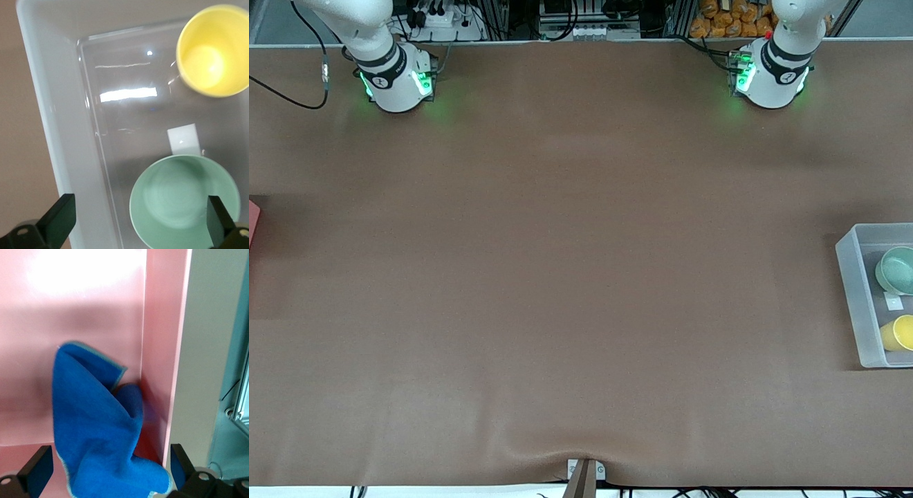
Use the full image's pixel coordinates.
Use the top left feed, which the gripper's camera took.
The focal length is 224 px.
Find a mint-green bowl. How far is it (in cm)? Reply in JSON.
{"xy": [184, 204], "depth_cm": 29.1}
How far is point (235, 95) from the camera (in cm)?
28.3
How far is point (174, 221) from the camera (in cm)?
29.2
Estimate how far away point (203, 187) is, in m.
0.290
